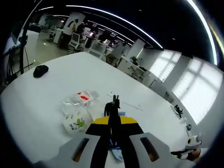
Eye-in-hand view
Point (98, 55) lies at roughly 87.9 inches from the camera.
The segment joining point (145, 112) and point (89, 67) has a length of 21.8 inches.
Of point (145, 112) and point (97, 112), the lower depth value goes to point (97, 112).
